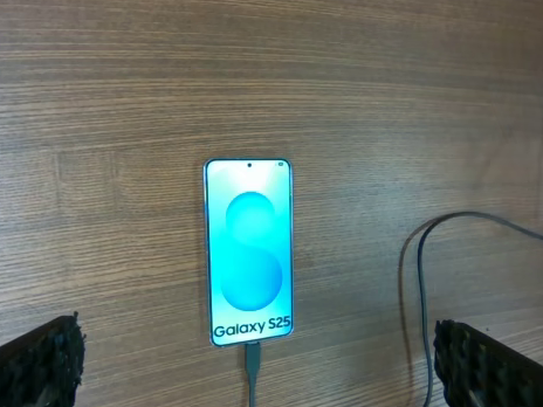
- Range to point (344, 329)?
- In camera coordinates, point (344, 329) has a depth of 0.344 meters.
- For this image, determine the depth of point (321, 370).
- In camera coordinates, point (321, 370) has a depth of 0.338 meters.
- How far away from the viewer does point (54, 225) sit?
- From the viewpoint of this photo, point (54, 225) is 0.255 meters away.
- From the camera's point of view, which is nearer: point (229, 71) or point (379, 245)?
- Of point (229, 71) and point (379, 245), the shallower in depth is point (229, 71).
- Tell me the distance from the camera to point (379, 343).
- The distance from the camera to point (379, 343) comes out to 0.360 meters.
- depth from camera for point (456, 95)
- Looking through the camera, point (456, 95) is about 0.380 meters away.
